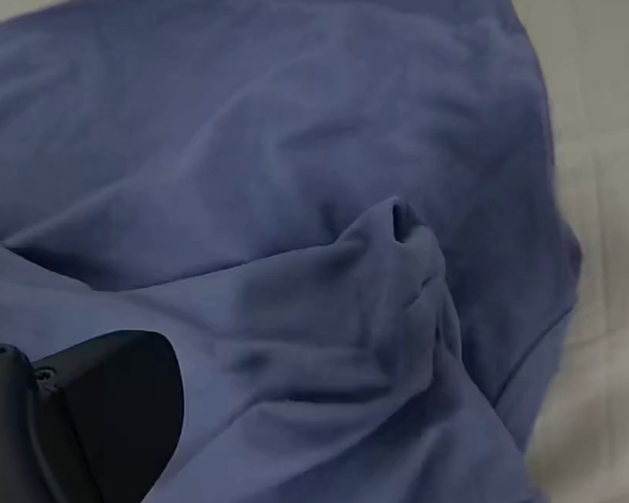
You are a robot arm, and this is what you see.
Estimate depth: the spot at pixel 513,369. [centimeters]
The spot at pixel 513,369 sits about 14.7 cm away.

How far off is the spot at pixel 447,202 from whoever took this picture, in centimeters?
17.6 cm from the camera.

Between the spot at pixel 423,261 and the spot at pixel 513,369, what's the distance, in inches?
About 2.1 in, straight-line.

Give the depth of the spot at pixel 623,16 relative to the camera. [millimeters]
It's 178 mm away.

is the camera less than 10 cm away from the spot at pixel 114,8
no

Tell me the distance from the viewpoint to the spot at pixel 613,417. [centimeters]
13.9 cm.

